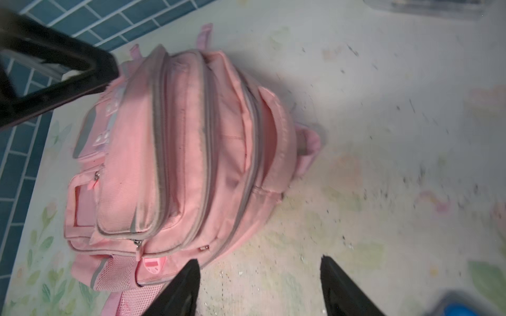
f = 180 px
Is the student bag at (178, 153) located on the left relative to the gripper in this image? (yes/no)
Yes
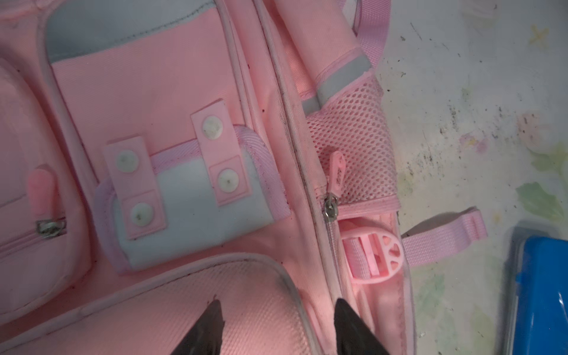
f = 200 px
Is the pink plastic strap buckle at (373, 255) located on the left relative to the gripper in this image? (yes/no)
No
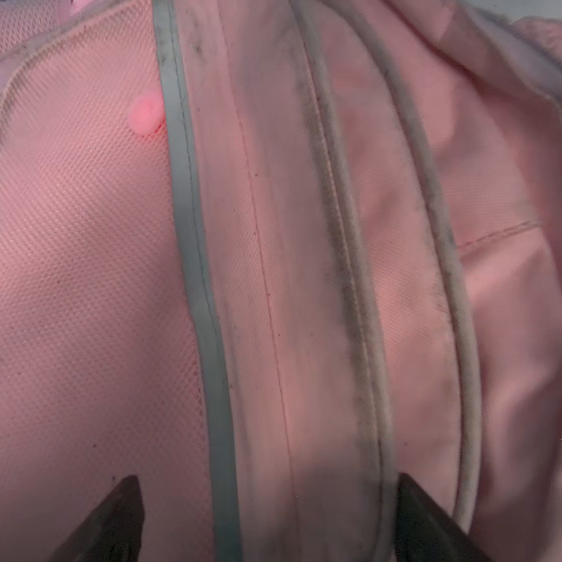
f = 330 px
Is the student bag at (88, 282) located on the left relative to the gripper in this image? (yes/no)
Yes
